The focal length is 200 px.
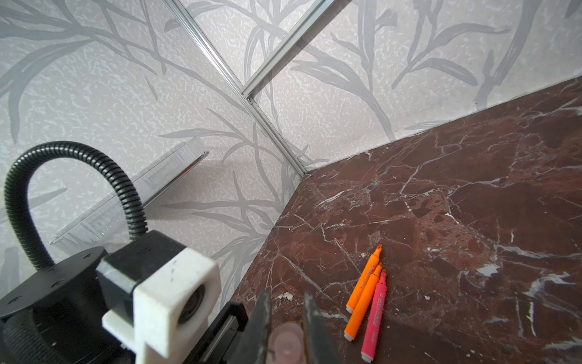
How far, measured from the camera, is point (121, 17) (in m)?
0.602

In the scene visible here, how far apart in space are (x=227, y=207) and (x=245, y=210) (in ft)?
0.230

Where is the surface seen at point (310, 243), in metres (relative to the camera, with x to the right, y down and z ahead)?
(0.069, 0.144, 0.522)

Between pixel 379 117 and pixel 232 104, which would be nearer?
pixel 379 117

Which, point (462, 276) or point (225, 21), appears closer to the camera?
point (462, 276)

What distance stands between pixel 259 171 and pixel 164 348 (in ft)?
2.398

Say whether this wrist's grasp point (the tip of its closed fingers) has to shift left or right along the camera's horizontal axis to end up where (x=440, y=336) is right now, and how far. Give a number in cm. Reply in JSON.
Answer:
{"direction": "right", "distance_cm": 18.7}

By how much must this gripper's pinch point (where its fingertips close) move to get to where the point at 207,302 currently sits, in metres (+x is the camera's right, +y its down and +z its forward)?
(-0.038, 0.008, 0.012)

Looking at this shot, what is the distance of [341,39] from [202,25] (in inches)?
19.30

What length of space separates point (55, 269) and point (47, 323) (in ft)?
0.146

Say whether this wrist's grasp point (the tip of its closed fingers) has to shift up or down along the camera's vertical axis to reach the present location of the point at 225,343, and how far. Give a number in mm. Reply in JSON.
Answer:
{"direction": "down", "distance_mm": 48}

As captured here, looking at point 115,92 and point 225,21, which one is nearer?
point 115,92

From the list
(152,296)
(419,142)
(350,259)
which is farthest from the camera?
(419,142)

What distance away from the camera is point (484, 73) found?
443mm

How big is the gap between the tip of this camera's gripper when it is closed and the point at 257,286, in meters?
0.498

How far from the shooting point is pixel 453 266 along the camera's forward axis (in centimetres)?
28.2

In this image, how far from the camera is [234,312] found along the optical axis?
163mm

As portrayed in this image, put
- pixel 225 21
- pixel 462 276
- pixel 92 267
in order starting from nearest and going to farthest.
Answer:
pixel 92 267, pixel 462 276, pixel 225 21

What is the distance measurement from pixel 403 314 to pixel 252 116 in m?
0.750

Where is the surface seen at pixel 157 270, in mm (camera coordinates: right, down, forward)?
(-57, 37, 92)

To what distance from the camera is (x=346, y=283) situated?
0.373m

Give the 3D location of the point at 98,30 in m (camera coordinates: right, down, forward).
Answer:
(-0.506, -0.396, 0.563)

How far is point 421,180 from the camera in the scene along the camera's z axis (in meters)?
0.426

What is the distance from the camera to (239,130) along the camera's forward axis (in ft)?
2.564

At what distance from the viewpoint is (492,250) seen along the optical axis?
26.7cm

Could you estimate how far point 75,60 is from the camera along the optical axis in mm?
522

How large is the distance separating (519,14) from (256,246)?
81.1cm
